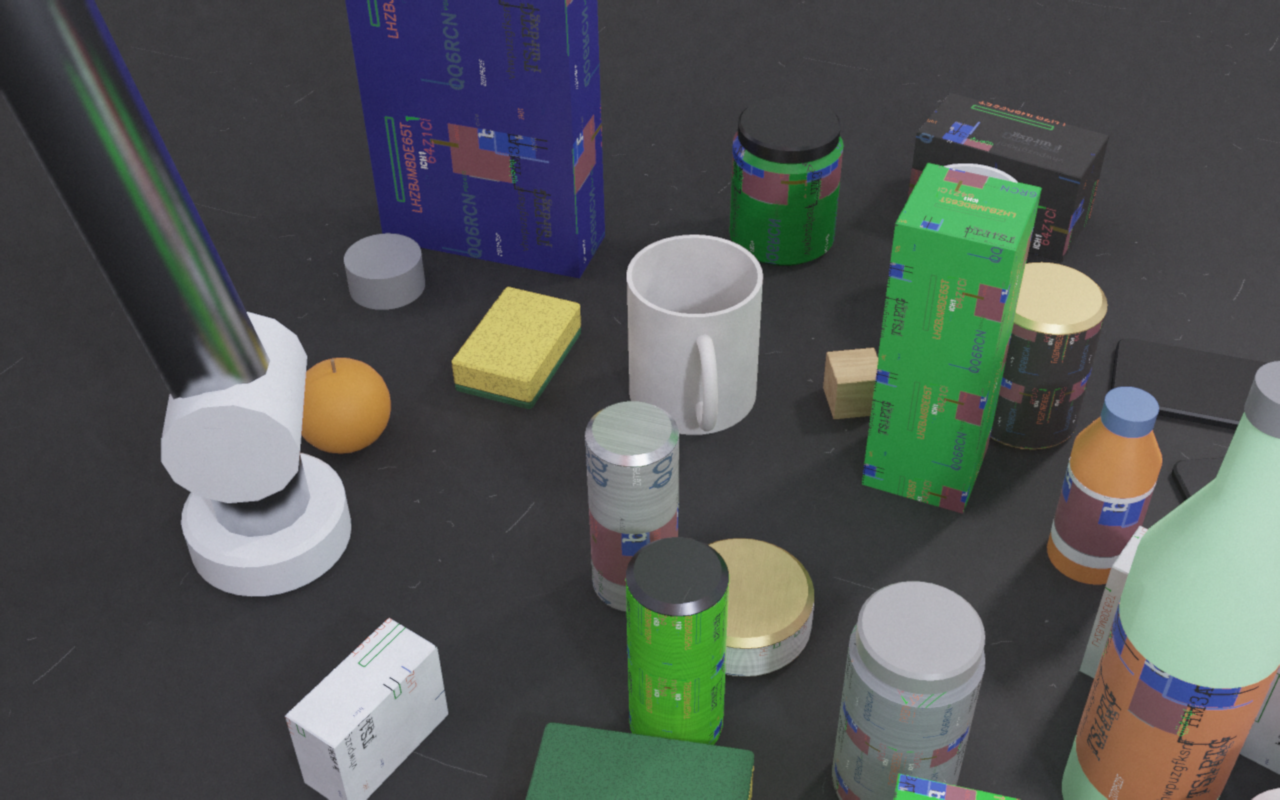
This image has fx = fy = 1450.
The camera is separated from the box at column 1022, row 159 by one hundred twelve centimetres.
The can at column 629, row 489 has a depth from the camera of eighty-one centimetres.
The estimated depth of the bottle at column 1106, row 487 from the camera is eighty-five centimetres.
